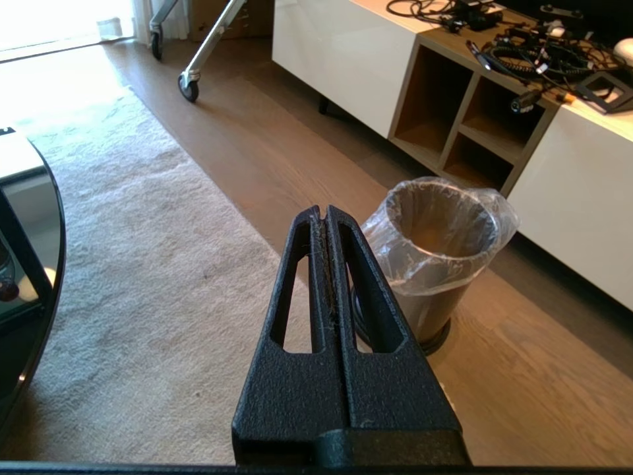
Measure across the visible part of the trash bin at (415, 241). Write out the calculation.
Physical size ≈ 19.4 cm
Edges: (373, 214), (472, 279)
Size in pixels = √((472 − 373)² + (279 − 214)²) = 118 px
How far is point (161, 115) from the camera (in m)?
1.50
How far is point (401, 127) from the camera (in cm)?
125.1
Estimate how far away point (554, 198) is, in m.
0.93
